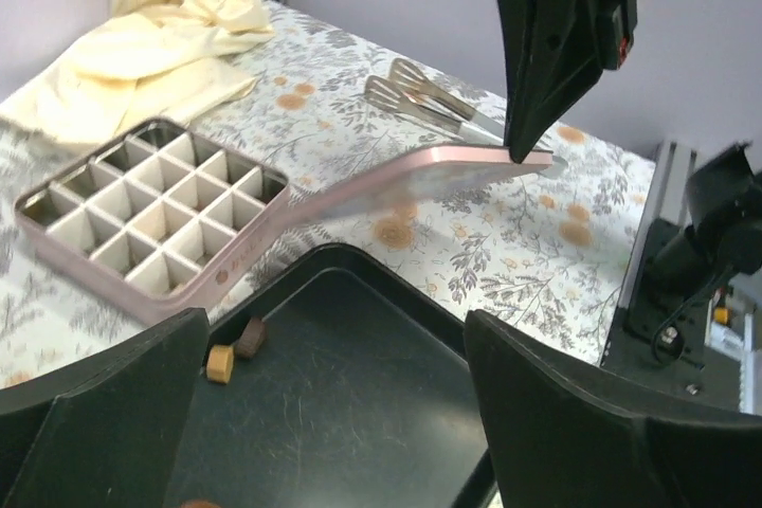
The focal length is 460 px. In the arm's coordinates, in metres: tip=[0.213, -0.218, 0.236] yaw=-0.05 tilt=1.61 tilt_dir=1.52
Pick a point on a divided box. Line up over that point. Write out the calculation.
Divided box: at (145, 221)
Where the gripper would land: (305, 500)
Error right in the image ≈ -0.155 m
Error up in the image ≈ 0.207 m
Image right, in the arm's axes = (cos(yaw), sin(yaw)) = (cos(-0.05), sin(-0.05)) = (0.999, -0.050)
Image up, in the arm's axes = (-sin(yaw), cos(yaw)) = (0.050, 0.999)
Move = error right · image right + error up · image up = -0.155 · (0.999, -0.050) + 0.207 · (0.050, 0.999) = (-0.144, 0.215) m
New position = tip + move = (0.213, -0.218) + (-0.144, 0.215) = (0.069, -0.003) m
Distance to move = √((-0.144)² + 0.215²) = 0.259 m
Lined up before the move (within 0.02 m)? 0.259 ≥ 0.02, so no
